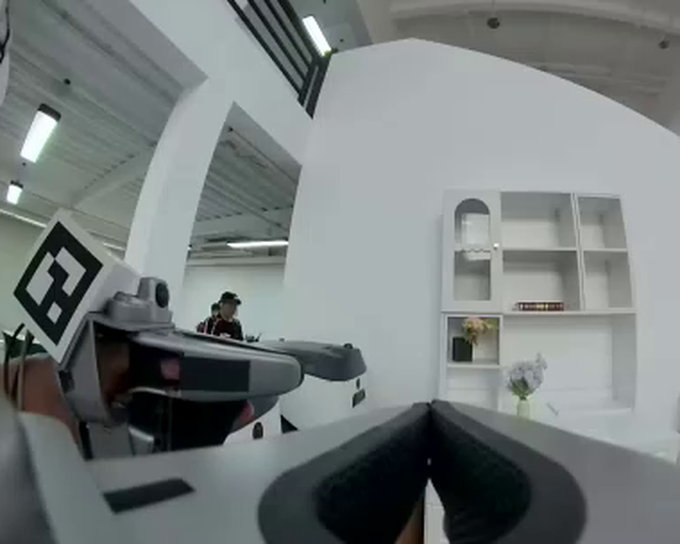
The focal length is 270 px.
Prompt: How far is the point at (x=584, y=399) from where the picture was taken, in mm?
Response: 995 millimetres

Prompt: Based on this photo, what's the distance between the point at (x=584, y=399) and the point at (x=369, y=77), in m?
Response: 2.898 metres

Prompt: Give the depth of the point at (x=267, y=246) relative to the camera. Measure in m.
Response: 4.369 metres

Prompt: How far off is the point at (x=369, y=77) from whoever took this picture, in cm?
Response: 210.8 centimetres

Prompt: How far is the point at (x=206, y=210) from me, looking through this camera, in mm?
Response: 4160 millimetres

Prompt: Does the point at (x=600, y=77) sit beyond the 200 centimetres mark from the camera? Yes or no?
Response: yes

